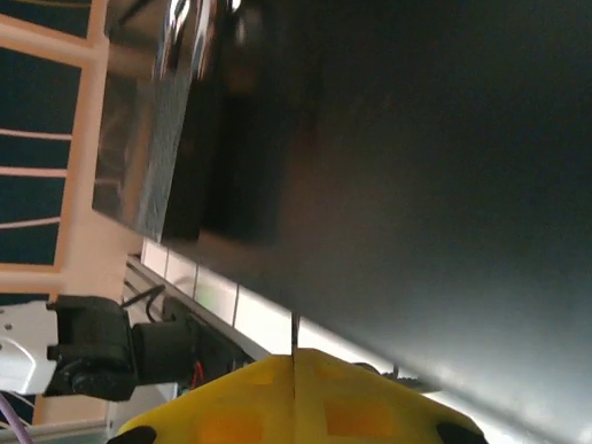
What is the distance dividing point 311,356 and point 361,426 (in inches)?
0.68

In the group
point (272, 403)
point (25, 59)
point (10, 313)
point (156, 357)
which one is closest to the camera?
point (272, 403)

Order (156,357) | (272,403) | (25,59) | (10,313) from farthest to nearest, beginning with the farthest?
(25,59) > (156,357) > (10,313) > (272,403)

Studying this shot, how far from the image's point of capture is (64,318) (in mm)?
400

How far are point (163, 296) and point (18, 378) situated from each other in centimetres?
21.4

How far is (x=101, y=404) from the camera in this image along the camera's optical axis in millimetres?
720

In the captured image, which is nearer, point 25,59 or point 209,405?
point 209,405

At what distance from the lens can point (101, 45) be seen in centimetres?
67.5

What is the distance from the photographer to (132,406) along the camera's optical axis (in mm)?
642

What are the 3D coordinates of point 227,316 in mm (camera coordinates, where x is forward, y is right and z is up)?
(442, -67, -91)

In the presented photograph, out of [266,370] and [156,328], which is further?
[156,328]

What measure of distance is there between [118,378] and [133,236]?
1.228ft

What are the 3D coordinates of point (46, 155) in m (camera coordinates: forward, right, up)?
(0.656, -0.371, 0.099)

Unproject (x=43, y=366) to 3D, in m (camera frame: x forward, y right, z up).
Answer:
(0.367, -0.209, -0.119)

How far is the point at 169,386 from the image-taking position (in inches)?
21.07

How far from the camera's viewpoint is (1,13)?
0.602 metres

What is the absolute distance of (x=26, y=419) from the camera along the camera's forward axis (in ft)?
2.184

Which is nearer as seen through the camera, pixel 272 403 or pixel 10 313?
pixel 272 403

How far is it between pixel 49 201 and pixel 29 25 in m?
0.253

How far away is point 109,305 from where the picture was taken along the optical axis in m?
0.432

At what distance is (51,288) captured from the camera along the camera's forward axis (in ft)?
2.247

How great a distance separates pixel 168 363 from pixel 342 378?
1.324ft

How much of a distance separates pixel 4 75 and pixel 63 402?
1.619 ft
